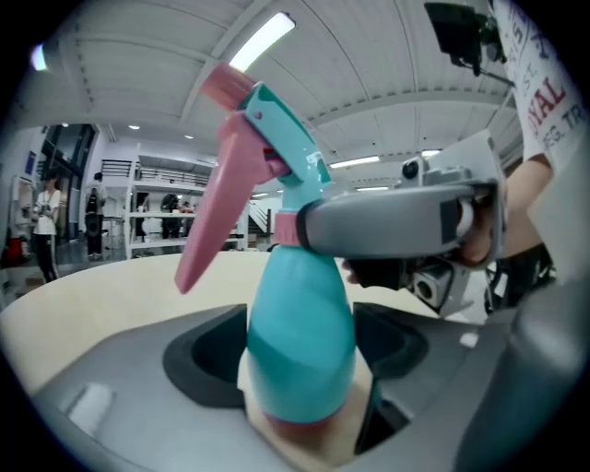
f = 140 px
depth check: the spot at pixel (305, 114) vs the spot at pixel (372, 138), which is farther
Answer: The spot at pixel (372, 138)
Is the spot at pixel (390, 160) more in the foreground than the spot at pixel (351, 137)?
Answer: No
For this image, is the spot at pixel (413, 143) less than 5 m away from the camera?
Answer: Yes
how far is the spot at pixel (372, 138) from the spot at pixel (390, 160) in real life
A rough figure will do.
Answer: 1.0 m
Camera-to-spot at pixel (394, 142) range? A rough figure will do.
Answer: 2.4 m
